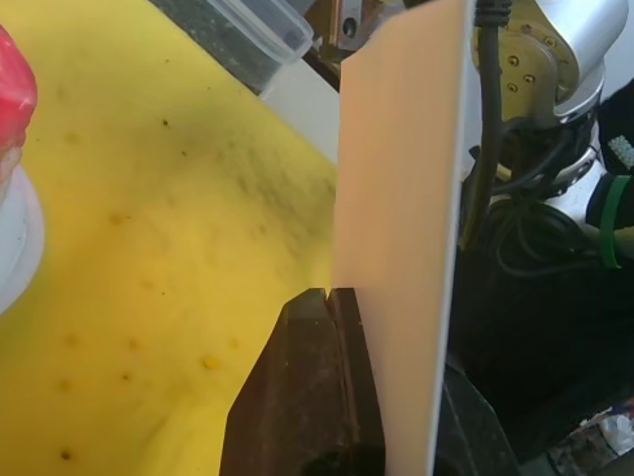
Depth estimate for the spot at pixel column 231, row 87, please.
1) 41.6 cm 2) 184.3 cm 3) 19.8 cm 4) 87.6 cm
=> 1
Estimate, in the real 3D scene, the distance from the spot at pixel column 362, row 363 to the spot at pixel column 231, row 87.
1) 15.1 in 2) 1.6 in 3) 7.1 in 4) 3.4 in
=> 1
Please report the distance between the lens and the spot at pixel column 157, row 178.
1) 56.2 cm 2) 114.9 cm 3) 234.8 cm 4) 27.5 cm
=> 4
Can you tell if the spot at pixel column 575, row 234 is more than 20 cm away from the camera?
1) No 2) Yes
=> 2
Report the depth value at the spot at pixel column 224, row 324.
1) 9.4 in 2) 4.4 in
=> 1
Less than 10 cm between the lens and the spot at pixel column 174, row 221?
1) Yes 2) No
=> 2
